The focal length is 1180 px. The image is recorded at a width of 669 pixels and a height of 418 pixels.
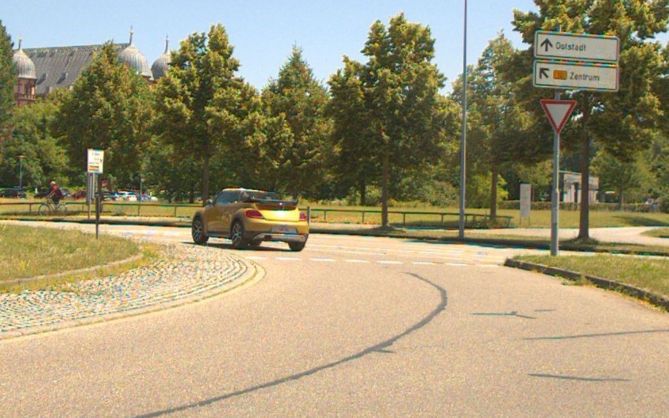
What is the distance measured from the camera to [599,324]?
14096 mm

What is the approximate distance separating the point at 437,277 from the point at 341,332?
902cm

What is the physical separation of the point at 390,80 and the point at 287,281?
32038mm

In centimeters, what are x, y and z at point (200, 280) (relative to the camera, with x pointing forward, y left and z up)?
(1692, 192, -98)

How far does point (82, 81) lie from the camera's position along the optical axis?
2748 inches

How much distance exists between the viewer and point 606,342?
1237 centimetres

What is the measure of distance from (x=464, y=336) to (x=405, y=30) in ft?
138

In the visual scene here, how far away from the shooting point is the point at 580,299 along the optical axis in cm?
1728

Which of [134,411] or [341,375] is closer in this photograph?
[134,411]

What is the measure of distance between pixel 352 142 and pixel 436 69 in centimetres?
555

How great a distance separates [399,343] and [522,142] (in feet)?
118

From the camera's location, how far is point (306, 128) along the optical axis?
217 feet

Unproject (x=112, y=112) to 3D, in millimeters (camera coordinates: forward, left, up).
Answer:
(68406, 13023, 5396)

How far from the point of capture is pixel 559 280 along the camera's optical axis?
21849 mm

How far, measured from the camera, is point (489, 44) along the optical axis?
5880 cm

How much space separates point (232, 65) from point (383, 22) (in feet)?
33.8

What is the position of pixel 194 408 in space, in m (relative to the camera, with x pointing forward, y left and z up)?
(7.85, 0.93, -1.26)

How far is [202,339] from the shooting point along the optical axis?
11.2m

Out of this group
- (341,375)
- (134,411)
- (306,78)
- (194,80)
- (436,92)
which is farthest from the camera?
(306,78)

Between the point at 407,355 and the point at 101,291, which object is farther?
the point at 101,291

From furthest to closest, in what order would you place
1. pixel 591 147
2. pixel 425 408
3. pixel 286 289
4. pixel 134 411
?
1. pixel 591 147
2. pixel 286 289
3. pixel 425 408
4. pixel 134 411

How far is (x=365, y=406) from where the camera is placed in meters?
8.22

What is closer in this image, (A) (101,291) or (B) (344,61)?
(A) (101,291)
